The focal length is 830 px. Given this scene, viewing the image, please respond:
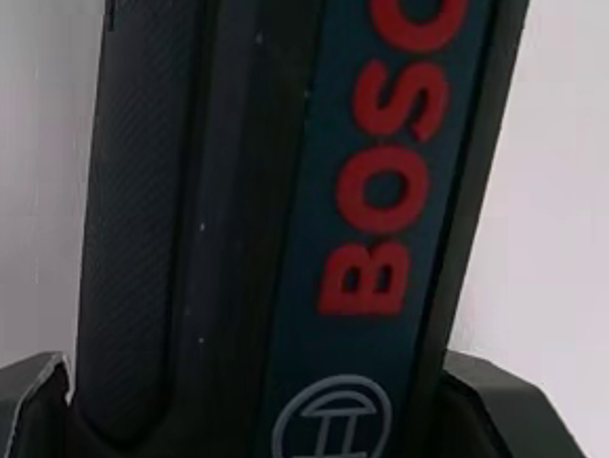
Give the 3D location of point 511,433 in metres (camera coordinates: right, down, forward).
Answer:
(0.017, 0.017, 0.072)

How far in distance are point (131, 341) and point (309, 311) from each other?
0.02 metres

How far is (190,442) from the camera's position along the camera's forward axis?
0.222 ft

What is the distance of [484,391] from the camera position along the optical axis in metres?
0.08

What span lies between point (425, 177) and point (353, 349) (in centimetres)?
1.5

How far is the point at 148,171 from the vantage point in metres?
0.07

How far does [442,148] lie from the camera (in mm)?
67

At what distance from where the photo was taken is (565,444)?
7.2cm

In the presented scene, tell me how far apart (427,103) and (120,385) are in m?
0.03

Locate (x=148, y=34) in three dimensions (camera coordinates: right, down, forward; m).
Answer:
(-0.012, -0.015, 0.067)

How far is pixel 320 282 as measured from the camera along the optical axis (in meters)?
0.07

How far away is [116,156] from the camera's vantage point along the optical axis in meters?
0.07

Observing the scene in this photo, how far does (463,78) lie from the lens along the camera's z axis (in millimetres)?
67

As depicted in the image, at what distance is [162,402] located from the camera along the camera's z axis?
68mm

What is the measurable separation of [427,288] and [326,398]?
0.01 meters

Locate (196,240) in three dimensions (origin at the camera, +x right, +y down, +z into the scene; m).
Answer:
(-0.009, 0.001, 0.065)

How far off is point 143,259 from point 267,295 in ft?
0.04
